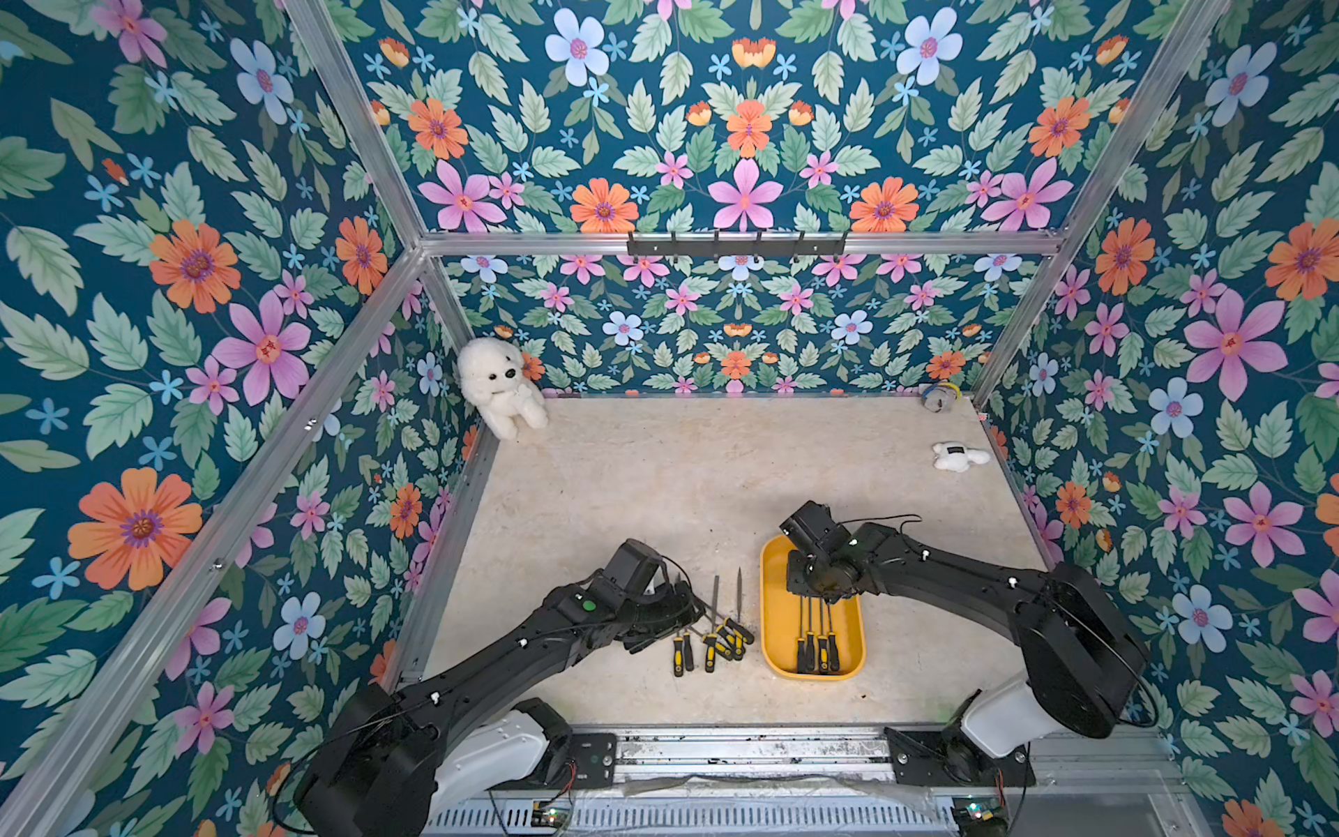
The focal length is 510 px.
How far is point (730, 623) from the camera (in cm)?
85.9
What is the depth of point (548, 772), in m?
0.66
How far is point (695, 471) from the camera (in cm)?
109.4
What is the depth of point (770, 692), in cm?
81.9
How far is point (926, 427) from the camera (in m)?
1.18
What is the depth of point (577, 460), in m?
1.12
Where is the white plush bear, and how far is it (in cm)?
(504, 398), 108.8 cm
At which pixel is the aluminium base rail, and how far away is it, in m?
(851, 782), 0.735 m
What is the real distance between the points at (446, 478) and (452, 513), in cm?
7.6
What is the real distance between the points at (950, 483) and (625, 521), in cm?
68.5
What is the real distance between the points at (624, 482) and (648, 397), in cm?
27.3
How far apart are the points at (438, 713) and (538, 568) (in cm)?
52.9
